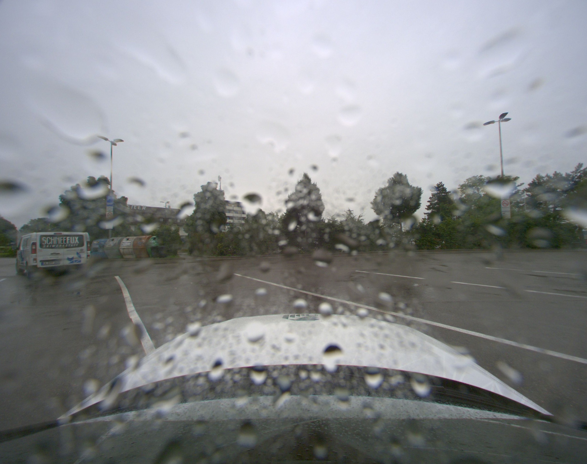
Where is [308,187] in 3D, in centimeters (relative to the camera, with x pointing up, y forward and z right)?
(353, 1807, 92)

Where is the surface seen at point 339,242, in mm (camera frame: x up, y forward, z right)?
(-887, 17415, 3285)

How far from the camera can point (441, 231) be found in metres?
17.1

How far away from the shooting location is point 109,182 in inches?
748

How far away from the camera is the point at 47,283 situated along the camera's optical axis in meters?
9.21

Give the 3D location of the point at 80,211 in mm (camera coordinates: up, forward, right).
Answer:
(1702, 19394, -19153)

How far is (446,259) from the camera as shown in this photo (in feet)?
36.1

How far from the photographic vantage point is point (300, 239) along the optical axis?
58.4ft

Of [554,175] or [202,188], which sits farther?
[554,175]

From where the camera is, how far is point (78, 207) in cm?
1937

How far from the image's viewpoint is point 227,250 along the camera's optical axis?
17829mm

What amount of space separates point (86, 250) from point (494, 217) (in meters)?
26.2

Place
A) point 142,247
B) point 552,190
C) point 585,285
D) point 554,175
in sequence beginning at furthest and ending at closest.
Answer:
point 554,175 > point 552,190 > point 142,247 > point 585,285

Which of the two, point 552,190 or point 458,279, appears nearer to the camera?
point 458,279

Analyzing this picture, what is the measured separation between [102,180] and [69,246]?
1578cm

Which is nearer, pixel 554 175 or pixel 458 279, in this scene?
pixel 458 279

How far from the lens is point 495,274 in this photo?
703 centimetres

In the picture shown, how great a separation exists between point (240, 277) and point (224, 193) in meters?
16.1

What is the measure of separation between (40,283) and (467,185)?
6001 cm

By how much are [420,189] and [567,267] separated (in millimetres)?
10298

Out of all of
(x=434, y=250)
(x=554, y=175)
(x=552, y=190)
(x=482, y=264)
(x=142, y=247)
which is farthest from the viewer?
(x=554, y=175)

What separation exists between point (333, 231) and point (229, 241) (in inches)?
339

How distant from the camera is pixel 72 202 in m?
18.7
